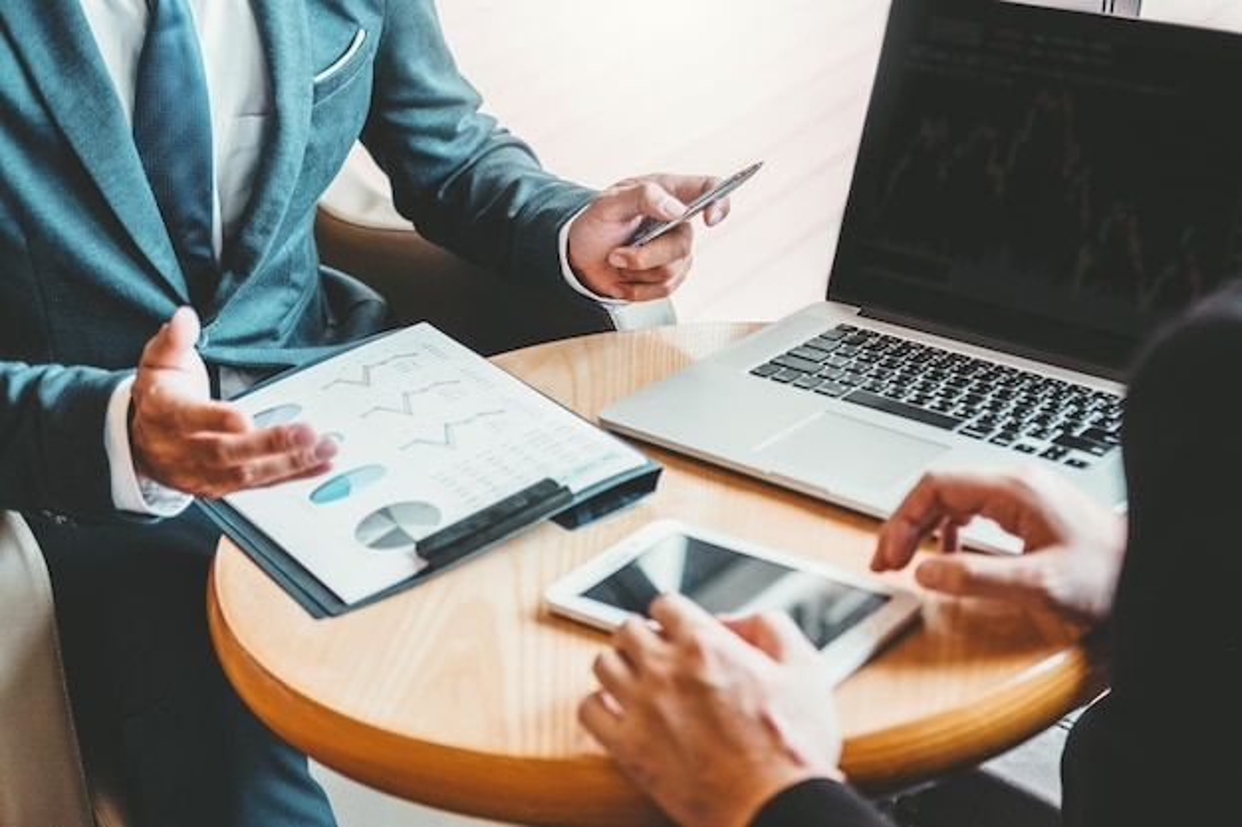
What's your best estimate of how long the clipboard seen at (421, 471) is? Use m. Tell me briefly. 0.28 metres.
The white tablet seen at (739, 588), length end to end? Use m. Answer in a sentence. I'd put the white tablet seen at (739, 588) at 0.22 metres.
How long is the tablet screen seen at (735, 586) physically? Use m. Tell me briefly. 0.18 metres end to end.
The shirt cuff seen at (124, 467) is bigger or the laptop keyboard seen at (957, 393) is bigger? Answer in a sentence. The laptop keyboard is the bigger object.
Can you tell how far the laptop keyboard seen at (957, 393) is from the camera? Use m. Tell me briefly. Depth: 1.52 metres.
